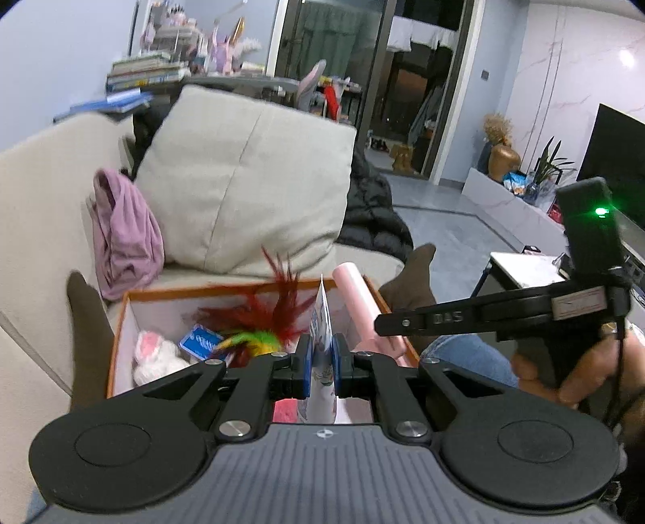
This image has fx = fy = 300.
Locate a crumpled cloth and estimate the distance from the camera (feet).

(125, 233), 1.3 ft

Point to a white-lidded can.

white-lidded can not visible

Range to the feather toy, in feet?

1.1 ft

